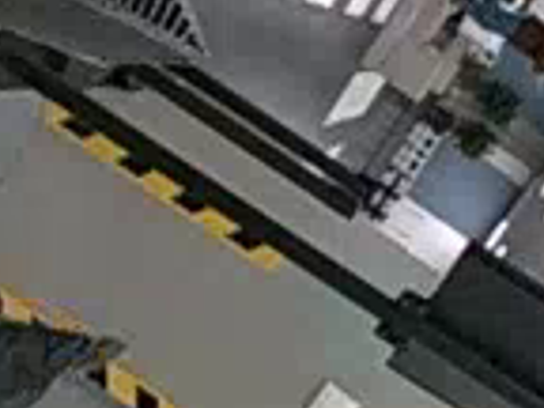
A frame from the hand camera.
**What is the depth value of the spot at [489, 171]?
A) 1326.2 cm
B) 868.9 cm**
A

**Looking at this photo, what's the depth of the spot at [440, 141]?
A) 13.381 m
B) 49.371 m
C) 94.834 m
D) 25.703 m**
A

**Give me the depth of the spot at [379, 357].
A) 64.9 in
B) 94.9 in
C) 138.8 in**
B

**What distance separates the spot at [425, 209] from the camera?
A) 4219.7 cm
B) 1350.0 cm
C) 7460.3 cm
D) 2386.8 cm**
B

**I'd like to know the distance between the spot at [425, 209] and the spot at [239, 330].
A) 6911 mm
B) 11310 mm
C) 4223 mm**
B

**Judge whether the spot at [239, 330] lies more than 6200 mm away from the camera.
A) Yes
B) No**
B

